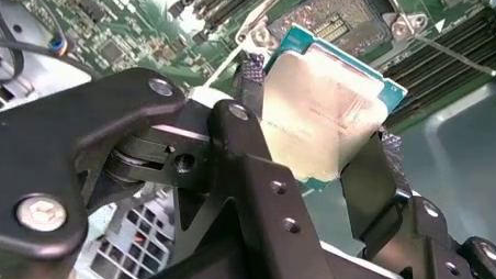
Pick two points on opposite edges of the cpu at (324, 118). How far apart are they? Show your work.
Actual size ≈ 4.0 cm
Opposite edges: (263, 80), (364, 142)
Size in the image = √((364 - 263)² + (142 - 80)²) = 119 px
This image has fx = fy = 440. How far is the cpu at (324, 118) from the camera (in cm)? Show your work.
Distance from the camera = focal length × actual size / size in the image = 440 × 4.0 / 119 = 14.8 cm
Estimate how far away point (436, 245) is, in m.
0.099
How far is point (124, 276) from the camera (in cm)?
30.8
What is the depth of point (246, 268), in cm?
7.4
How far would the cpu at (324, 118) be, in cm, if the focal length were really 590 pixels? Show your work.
Distance from the camera = focal length × actual size / size in the image = 590 × 4.0 / 119 = 19.8 cm
